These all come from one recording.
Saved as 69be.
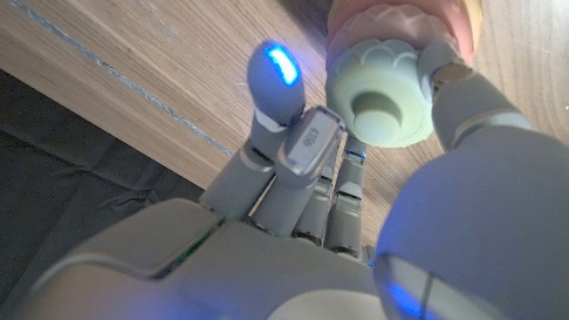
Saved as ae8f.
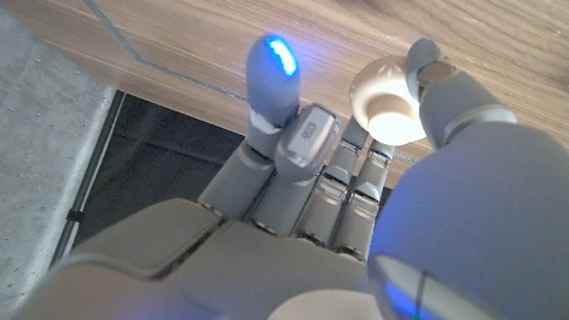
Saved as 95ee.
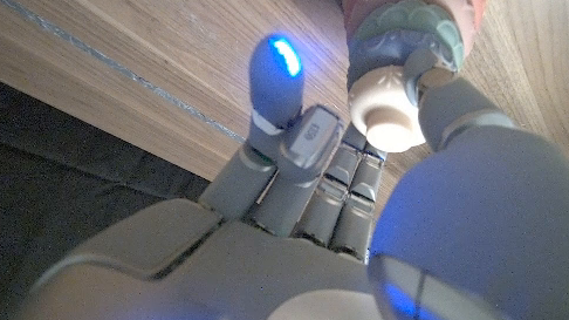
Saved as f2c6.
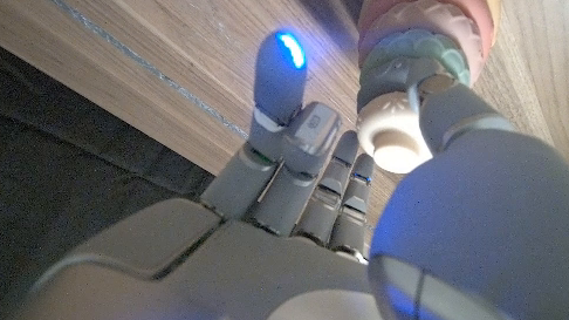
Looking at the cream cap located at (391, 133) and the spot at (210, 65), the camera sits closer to the cream cap located at (391, 133).
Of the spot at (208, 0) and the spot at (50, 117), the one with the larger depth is the spot at (50, 117).
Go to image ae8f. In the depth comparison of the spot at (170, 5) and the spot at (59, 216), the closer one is the spot at (170, 5).
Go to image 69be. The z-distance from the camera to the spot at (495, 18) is 14 cm.
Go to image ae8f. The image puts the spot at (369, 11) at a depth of 21 cm.
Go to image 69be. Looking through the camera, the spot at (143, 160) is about 61 cm away.
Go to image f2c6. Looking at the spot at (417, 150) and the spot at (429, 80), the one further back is the spot at (417, 150).
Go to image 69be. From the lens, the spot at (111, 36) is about 31 cm away.
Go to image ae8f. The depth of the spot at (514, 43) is 18 cm.
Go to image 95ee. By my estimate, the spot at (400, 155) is 33 cm from the camera.
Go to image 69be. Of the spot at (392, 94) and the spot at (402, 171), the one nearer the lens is the spot at (392, 94).
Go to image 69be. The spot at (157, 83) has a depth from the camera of 35 cm.
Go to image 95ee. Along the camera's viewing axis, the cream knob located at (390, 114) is 12 cm out.
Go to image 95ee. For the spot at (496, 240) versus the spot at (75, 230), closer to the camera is the spot at (496, 240).
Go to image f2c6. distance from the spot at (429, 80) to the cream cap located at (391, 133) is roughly 4 cm
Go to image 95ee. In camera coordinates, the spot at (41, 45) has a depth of 38 cm.
